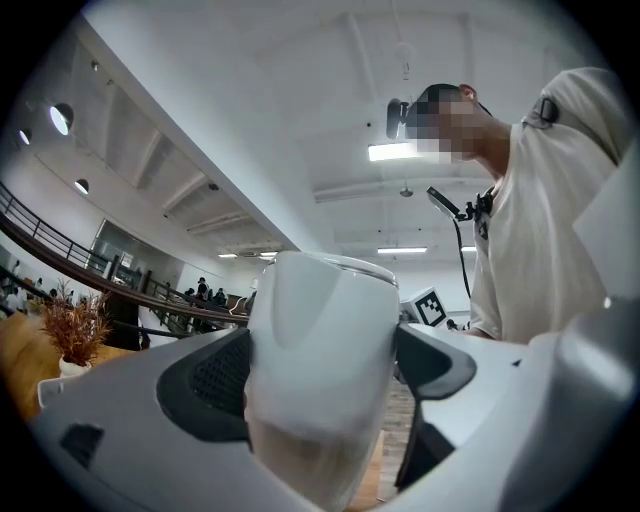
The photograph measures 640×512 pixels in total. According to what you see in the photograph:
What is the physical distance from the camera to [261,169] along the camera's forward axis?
164.9 centimetres

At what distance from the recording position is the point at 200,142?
891 mm

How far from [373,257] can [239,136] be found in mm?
4918

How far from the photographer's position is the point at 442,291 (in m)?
3.972

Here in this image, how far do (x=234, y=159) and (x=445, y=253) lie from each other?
5.778m

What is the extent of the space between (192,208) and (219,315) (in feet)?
15.964

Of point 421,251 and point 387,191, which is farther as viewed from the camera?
point 421,251

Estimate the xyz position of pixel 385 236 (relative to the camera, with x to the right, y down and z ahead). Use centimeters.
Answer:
(180.3, -53.5, 410.8)

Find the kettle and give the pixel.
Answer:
[320,350]

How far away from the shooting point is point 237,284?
6542 mm

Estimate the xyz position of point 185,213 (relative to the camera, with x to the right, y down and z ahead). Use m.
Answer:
(-4.899, -1.499, 4.225)

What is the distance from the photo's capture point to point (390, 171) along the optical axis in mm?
2447

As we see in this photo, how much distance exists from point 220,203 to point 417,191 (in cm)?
494.7

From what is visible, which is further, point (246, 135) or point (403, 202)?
point (403, 202)

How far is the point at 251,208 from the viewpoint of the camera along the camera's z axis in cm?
162.7

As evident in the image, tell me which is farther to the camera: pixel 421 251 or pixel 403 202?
pixel 421 251

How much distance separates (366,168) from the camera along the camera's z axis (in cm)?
252.9

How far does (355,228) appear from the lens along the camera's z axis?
4.059 meters
